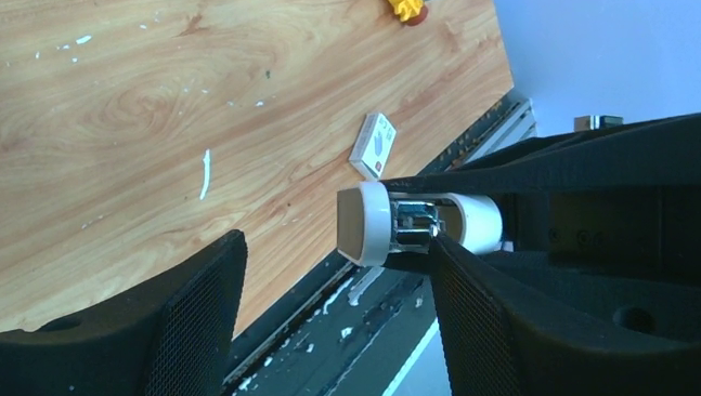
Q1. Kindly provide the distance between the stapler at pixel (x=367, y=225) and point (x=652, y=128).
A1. It comes to 8.4 cm.

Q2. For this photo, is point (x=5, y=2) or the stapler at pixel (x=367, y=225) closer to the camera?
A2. Going with the stapler at pixel (x=367, y=225).

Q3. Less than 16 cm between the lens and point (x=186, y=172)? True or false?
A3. False.

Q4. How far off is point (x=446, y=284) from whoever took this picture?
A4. Point (x=446, y=284) sits about 12.4 cm away.

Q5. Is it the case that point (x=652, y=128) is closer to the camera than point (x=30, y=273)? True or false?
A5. True.

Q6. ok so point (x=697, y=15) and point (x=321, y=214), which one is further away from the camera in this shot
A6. Point (x=697, y=15) is the farther one.

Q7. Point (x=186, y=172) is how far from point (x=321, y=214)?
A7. Close to 12.7 cm.

